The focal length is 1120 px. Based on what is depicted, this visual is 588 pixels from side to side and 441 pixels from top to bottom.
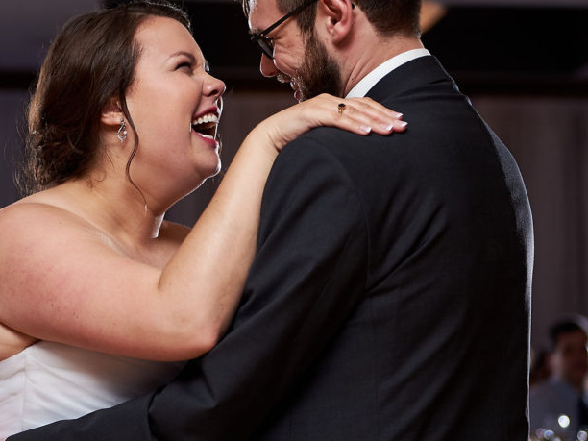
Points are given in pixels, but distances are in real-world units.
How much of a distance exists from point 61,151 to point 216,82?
309 mm

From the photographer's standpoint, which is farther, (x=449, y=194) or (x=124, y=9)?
(x=124, y=9)

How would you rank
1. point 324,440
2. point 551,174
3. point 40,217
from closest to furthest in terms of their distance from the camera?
point 324,440
point 40,217
point 551,174

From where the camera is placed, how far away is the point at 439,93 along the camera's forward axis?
1.59m

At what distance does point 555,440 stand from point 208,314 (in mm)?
3327

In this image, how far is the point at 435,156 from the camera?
149 centimetres

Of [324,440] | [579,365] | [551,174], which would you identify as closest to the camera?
[324,440]

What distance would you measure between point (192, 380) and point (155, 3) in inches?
33.2

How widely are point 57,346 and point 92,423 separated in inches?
10.3

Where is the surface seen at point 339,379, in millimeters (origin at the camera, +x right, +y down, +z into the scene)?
(59, 206, 1450)

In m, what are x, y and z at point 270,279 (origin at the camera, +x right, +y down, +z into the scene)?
(-0.03, 0.07, 1.41)

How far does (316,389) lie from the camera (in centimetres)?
146

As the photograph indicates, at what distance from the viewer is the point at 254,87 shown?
10.3 m

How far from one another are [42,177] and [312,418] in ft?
2.76

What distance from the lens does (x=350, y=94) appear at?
65.4 inches

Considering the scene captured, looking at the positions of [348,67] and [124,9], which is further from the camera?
[124,9]

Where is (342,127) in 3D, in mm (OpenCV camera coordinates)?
(63, -122, 1469)

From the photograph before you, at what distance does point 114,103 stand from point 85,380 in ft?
1.61

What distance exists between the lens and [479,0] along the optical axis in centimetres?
776

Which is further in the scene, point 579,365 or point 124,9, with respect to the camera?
point 579,365

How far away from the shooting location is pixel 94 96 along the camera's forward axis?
1911mm

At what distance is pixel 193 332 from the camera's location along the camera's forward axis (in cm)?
146

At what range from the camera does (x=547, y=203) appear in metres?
10.8
